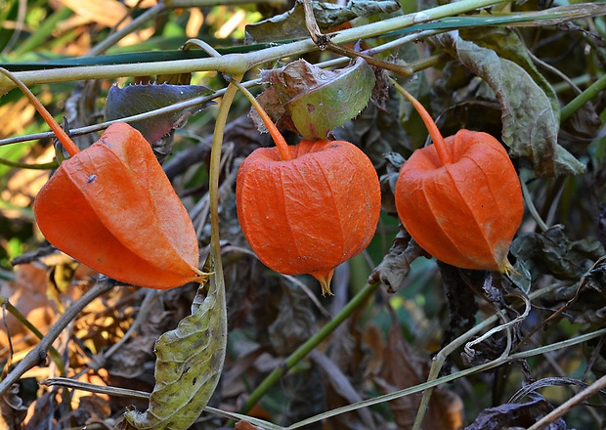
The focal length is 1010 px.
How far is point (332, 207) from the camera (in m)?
0.310
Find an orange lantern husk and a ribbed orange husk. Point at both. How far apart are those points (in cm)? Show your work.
Orange lantern husk: pixel (306, 202), depth ≈ 30.9 cm
Ribbed orange husk: pixel (120, 213), depth ≈ 29.4 cm
Gap across the image ≈ 5.4 cm
Depth gap = 30.9 − 29.4 = 1.5 cm
Distance = √(gap across the image² + depth gap²) = √(5.4² + 1.5²) = 5.6 cm
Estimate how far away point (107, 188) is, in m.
0.293
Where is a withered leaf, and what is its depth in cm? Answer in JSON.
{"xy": [188, 365], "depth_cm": 32.2}
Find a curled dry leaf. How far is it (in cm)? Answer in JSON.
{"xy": [319, 95], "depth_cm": 33.6}
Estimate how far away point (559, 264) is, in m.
0.404
